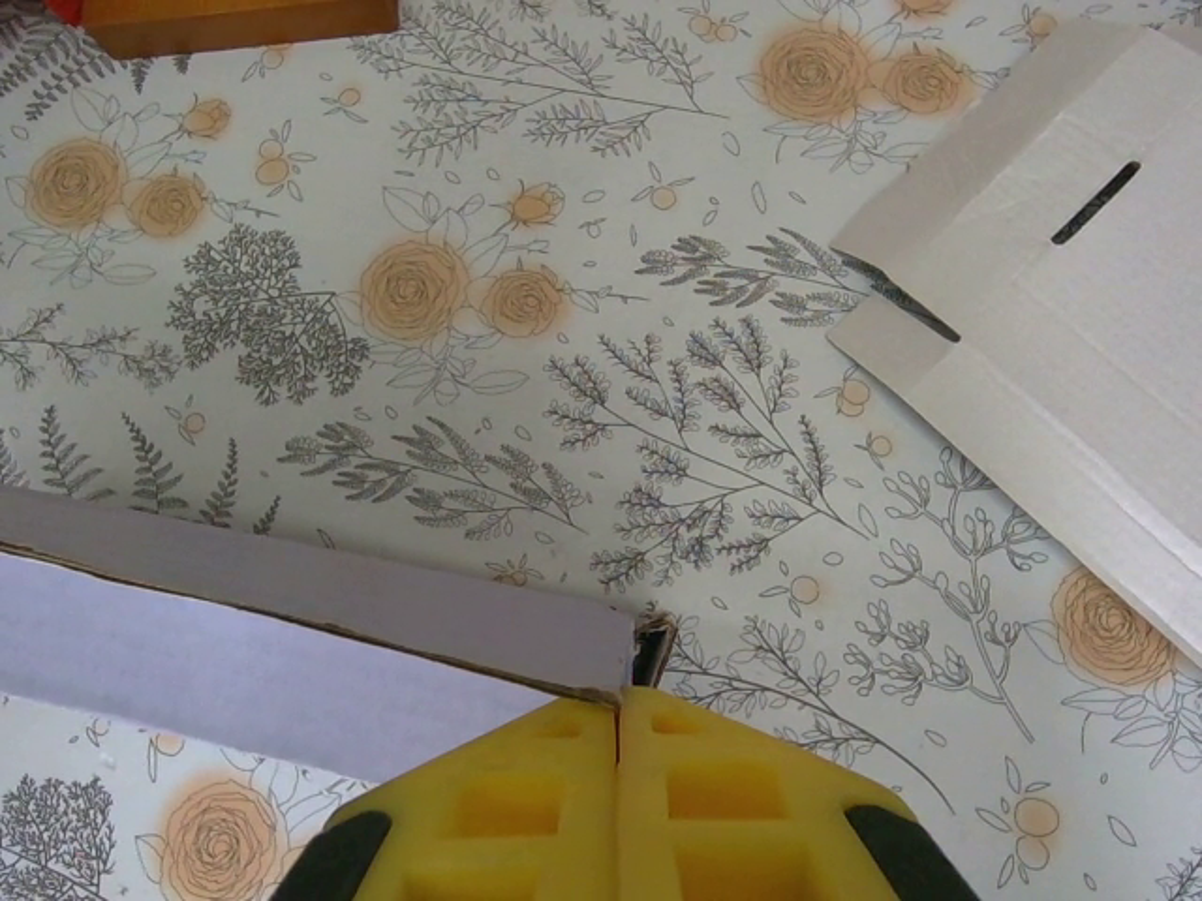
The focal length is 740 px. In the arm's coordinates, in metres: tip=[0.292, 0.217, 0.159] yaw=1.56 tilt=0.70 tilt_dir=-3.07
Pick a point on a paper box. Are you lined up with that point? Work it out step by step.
Paper box: pixel (1065, 389)
Going straight down, the gripper lands at: (644, 680)
Gap right in the picture: about 0.135 m
Gap up in the picture: about 0.084 m
Picture right, in the arm's axes = (cos(yaw), sin(yaw)) = (cos(1.56), sin(1.56)) = (0.011, 1.000)
Picture up, in the arm's axes = (-sin(yaw), cos(yaw)) = (-1.000, 0.011)
Move = gap right * picture right + gap up * picture up = 0.135 * (0.011, 1.000) + 0.084 * (-1.000, 0.011) = (-0.083, 0.136) m
Target = tip + move = (0.292, 0.217) + (-0.083, 0.136) = (0.209, 0.353) m
Distance to move = sqrt((-0.083)^2 + 0.136^2) = 0.159 m
Lined up (within 0.02 m)? 0.159 >= 0.02, so no
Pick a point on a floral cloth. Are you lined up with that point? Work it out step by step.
Floral cloth: pixel (470, 291)
Going straight down, the gripper lands at: (644, 680)
Gap right in the picture: about -0.058 m
Gap up in the picture: about 0.135 m
Picture right, in the arm's axes = (cos(yaw), sin(yaw)) = (cos(1.56), sin(1.56)) = (0.011, 1.000)
Picture up, in the arm's axes = (-sin(yaw), cos(yaw)) = (-1.000, 0.011)
Move = gap right * picture right + gap up * picture up = -0.058 * (0.011, 1.000) + 0.135 * (-1.000, 0.011) = (-0.136, -0.057) m
Target = tip + move = (0.292, 0.217) + (-0.136, -0.057) = (0.156, 0.160) m
Distance to move = sqrt((-0.136)^2 + (-0.057)^2) = 0.147 m
Lined up (within 0.02 m)? 0.147 >= 0.02, so no
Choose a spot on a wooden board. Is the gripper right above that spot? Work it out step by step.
Wooden board: pixel (132, 29)
Going straight down, the gripper lands at: (644, 680)
Gap right in the picture: about -0.192 m
Gap up in the picture: about 0.247 m
Picture right, in the arm's axes = (cos(yaw), sin(yaw)) = (cos(1.56), sin(1.56)) = (0.011, 1.000)
Picture up, in the arm's axes = (-sin(yaw), cos(yaw)) = (-1.000, 0.011)
Move = gap right * picture right + gap up * picture up = -0.192 * (0.011, 1.000) + 0.247 * (-1.000, 0.011) = (-0.249, -0.189) m
Target = tip + move = (0.292, 0.217) + (-0.249, -0.189) = (0.043, 0.028) m
Distance to move = sqrt((-0.249)^2 + (-0.189)^2) = 0.313 m
Lined up (within 0.02 m)? 0.313 >= 0.02, so no
